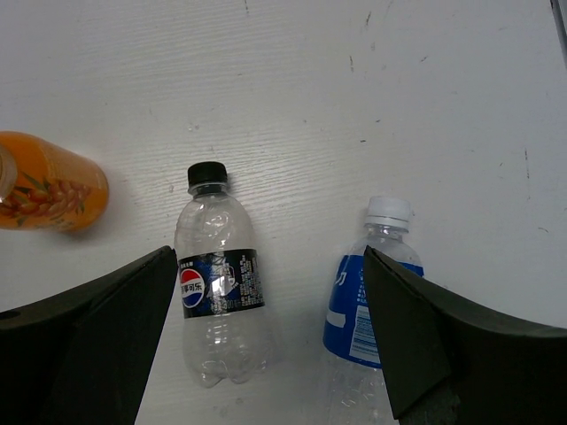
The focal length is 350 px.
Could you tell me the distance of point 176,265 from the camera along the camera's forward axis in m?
0.154

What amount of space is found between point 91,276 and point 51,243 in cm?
4.3

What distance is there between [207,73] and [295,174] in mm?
115

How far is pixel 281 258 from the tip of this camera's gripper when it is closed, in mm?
138

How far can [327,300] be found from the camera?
0.933 ft

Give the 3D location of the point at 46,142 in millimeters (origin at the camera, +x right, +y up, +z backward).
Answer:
(-157, 50, -227)

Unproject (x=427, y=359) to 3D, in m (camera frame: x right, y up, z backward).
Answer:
(0.035, -0.035, -0.085)

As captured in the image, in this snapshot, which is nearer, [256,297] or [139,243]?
[256,297]

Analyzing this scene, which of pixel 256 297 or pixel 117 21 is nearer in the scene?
pixel 256 297

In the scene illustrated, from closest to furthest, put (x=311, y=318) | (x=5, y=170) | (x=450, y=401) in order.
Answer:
1. (x=450, y=401)
2. (x=5, y=170)
3. (x=311, y=318)

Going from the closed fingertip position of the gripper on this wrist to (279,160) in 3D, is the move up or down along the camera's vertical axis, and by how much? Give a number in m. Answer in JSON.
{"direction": "up", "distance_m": 0.064}

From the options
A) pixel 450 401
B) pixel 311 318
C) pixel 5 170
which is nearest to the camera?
pixel 450 401

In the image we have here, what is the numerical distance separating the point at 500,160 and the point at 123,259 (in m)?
0.330

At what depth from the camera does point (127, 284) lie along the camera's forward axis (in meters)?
0.103

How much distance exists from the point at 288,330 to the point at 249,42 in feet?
0.810

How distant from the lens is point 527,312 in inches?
11.30

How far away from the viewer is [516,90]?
0.301 meters

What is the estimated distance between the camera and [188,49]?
29.6 cm

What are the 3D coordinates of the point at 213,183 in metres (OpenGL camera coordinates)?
(-0.052, 0.025, -0.259)

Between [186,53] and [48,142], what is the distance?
135mm

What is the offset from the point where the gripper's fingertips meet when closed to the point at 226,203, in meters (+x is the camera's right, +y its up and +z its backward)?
(-0.035, 0.027, -0.101)

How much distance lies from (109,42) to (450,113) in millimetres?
300

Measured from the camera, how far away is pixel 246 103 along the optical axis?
0.294m

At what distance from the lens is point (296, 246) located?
28.7cm

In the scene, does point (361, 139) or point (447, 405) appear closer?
point (447, 405)

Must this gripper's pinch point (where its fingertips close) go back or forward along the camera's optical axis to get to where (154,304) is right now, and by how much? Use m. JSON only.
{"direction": "back", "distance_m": 0.024}

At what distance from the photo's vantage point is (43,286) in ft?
0.918
